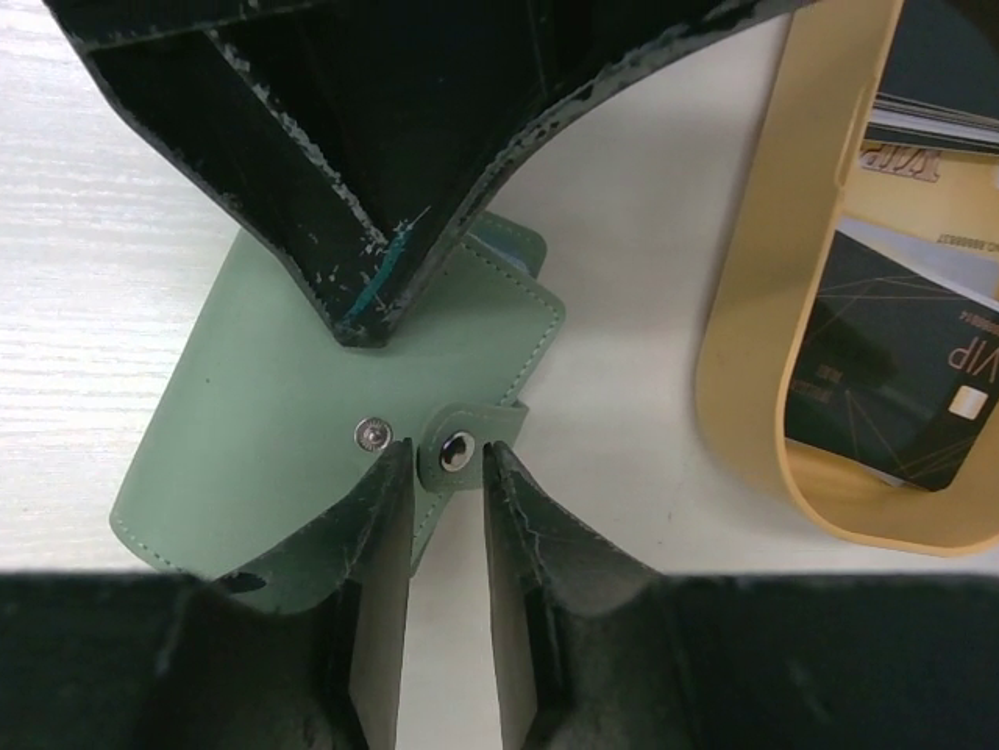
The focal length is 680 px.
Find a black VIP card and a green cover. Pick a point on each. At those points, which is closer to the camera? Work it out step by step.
Black VIP card: pixel (910, 358), depth ≈ 19.0 cm
Green cover: pixel (252, 460), depth ≈ 15.4 cm
Compare the depths: 15.4 < 19.0
Closer to the camera: green cover
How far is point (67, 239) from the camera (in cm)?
15.8
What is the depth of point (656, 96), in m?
0.18
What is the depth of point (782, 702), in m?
0.03
